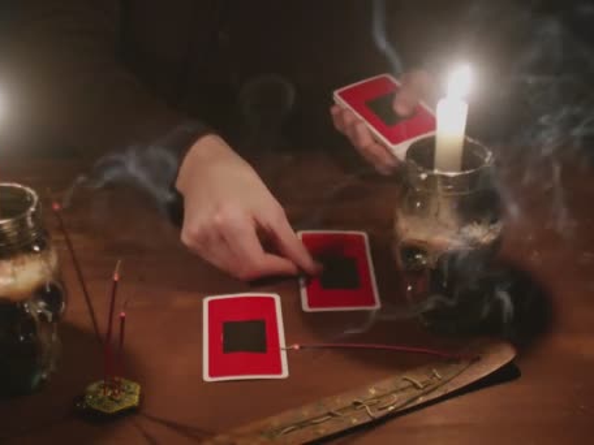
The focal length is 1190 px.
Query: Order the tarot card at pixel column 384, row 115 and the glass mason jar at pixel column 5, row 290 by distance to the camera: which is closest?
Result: The glass mason jar
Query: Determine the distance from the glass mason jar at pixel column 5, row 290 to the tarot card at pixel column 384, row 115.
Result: 0.386 m
